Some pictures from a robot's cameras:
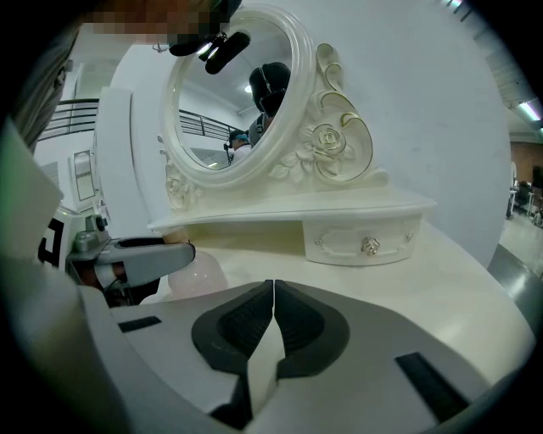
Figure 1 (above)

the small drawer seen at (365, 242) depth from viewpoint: 13.7 centimeters.
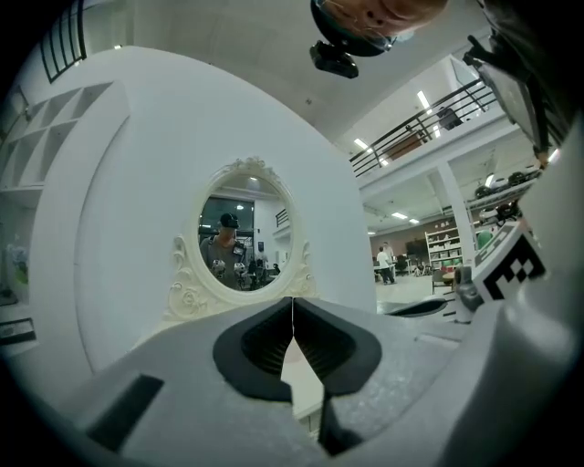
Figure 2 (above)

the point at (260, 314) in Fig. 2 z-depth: 8.0 centimeters.
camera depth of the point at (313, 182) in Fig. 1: 25.3 centimeters.
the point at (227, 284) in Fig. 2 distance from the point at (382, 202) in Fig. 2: 479.7 centimeters.
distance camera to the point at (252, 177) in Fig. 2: 68.9 centimeters.
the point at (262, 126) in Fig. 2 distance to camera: 79.0 centimeters.
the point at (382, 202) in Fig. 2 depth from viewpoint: 390.8 centimeters.
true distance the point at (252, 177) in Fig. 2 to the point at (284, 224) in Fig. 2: 30.8 centimeters.
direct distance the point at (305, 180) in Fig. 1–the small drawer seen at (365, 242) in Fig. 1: 16.8 centimeters.
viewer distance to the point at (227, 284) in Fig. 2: 52.5 centimeters.
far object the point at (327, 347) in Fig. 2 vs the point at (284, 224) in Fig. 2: The point at (284, 224) in Fig. 2.
